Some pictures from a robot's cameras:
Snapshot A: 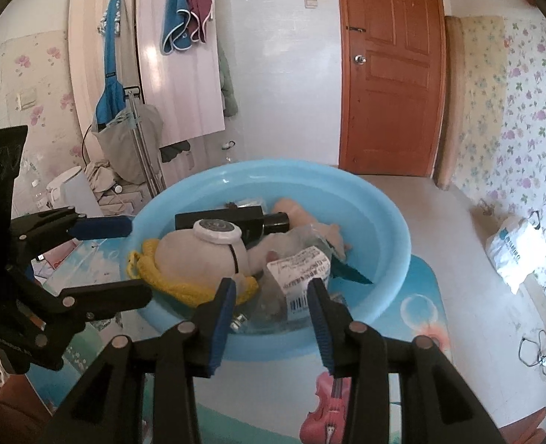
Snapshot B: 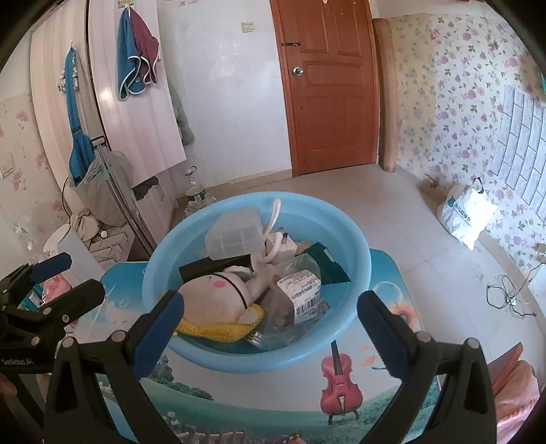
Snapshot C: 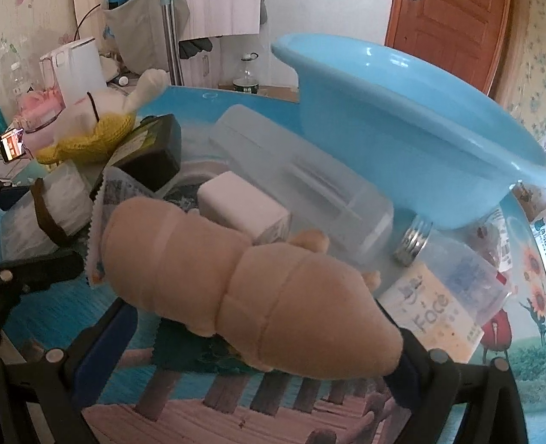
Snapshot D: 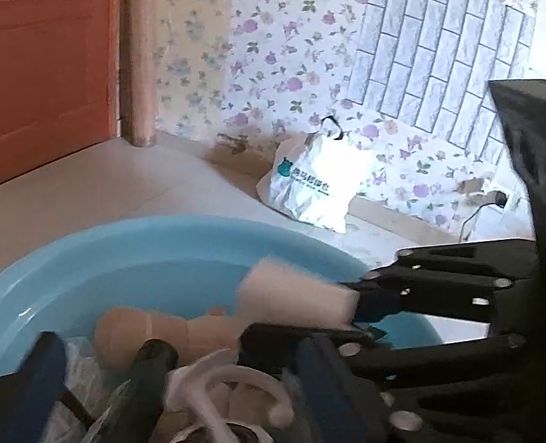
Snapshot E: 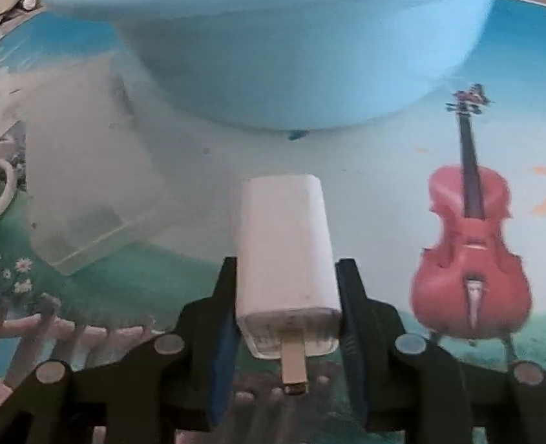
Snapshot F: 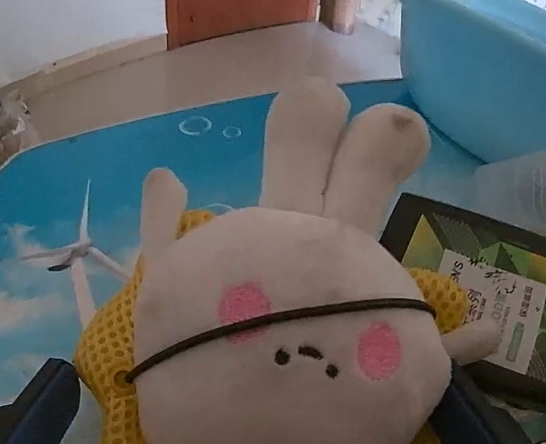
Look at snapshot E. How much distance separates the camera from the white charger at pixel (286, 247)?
Roughly 10.0cm.

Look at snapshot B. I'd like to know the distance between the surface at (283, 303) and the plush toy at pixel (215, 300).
Roughly 5.9cm.

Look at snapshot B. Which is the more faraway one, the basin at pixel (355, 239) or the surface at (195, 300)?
The basin at pixel (355, 239).

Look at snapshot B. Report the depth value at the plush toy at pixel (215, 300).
Roughly 17.2cm.

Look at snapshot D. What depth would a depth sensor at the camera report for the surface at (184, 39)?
Roughly 165.6cm.

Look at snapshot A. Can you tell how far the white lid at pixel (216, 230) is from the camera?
Roughly 16.5cm.

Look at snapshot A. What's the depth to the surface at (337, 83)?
Roughly 127.1cm.

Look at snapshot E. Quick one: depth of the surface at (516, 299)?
Roughly 12.0cm.

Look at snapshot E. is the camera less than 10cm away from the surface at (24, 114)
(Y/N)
N.

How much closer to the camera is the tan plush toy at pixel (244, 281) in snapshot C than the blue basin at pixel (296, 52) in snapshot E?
3.8cm.

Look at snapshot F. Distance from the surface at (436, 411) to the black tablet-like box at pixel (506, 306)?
Roughly 4.9cm.

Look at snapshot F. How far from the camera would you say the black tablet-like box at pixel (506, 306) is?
Roughly 11.5cm.

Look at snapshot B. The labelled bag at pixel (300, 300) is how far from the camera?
Roughly 16.8cm.

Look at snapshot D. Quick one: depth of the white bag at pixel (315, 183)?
Roughly 142.3cm.

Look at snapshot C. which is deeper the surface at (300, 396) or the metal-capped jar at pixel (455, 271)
The metal-capped jar at pixel (455, 271).

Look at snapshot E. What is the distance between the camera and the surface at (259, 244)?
Roughly 10.2cm.

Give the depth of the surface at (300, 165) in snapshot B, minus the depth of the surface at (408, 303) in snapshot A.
147.6cm.

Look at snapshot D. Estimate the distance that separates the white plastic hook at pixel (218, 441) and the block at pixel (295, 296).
Roughly 6.2cm.

